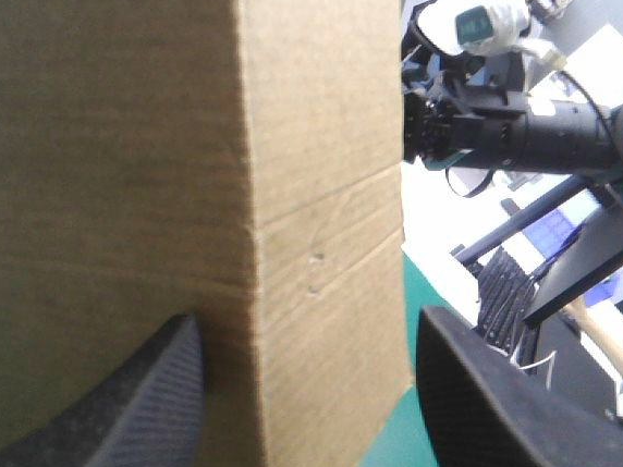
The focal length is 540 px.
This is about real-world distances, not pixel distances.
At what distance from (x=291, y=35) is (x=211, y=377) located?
79 millimetres

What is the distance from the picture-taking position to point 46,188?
0.128m

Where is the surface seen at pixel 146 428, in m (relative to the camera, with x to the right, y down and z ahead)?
(-0.025, 0.030, 0.085)

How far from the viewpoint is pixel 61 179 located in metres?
0.125

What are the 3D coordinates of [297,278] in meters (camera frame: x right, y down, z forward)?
(-0.003, 0.011, 0.131)

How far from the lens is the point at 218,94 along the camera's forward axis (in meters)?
0.106

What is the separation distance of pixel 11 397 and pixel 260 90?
0.373 feet

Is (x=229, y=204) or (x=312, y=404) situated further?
(x=312, y=404)

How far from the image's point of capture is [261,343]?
0.119 m

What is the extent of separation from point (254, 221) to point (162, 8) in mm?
46

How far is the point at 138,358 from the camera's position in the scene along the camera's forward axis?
0.095 metres

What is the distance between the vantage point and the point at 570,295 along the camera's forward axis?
0.958 meters

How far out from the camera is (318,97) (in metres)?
0.133

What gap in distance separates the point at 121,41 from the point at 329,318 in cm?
8.7

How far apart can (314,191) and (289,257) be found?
1.9 centimetres

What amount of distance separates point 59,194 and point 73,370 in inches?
1.84

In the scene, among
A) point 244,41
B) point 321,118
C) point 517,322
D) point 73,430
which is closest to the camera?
point 73,430

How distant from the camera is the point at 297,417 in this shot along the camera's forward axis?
0.138 m

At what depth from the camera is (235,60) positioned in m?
0.102

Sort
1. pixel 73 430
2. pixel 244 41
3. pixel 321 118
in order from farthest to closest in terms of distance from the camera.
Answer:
pixel 321 118 > pixel 244 41 > pixel 73 430

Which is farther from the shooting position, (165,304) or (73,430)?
(165,304)

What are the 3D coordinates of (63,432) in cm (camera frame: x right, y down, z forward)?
(-3.4, 2.7, 7.5)

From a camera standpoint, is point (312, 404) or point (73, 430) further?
point (312, 404)
